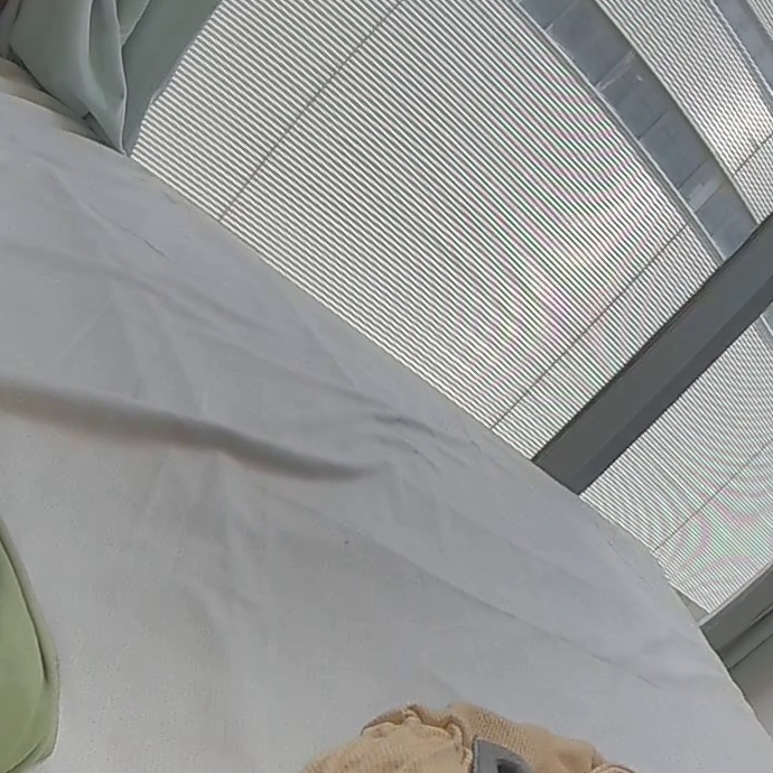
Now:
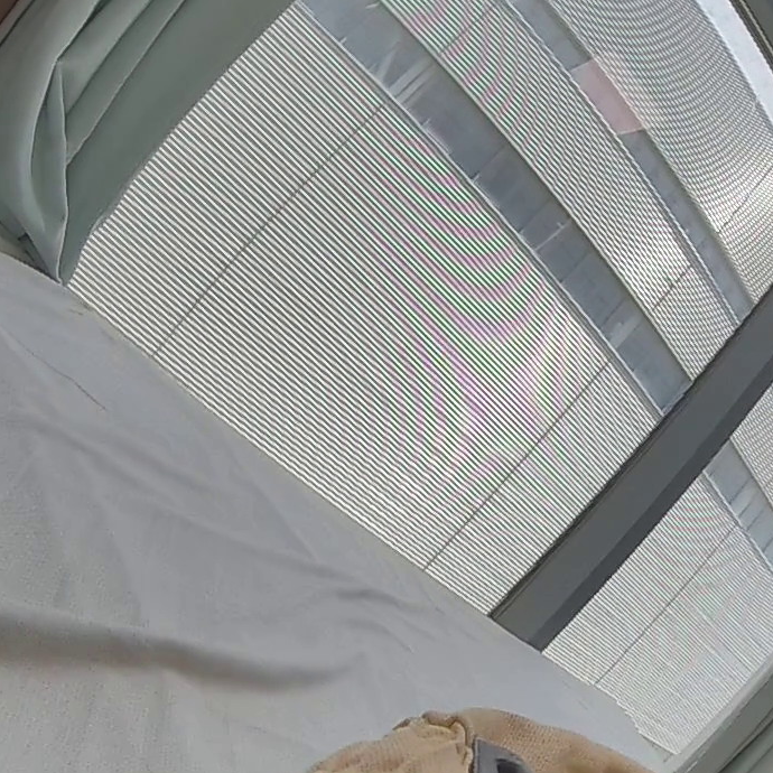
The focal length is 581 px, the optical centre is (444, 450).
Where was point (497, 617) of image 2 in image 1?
[539, 458]
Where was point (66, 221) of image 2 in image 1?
[126, 97]
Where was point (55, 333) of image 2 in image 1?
[123, 199]
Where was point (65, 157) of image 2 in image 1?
[120, 39]
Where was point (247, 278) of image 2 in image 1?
[299, 135]
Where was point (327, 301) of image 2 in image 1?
[377, 154]
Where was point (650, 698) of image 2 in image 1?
[684, 545]
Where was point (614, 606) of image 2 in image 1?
[656, 454]
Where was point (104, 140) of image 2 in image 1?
[155, 19]
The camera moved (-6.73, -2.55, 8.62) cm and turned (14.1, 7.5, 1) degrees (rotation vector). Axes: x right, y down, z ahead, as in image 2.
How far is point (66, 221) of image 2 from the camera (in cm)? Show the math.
In image 1: (126, 97)
Lens distortion: too large to triangulate
Estimated depth ≈ 76.9 cm
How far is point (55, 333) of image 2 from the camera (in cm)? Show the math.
In image 1: (123, 199)
Lens distortion: too large to triangulate
Estimated depth ≈ 62.4 cm
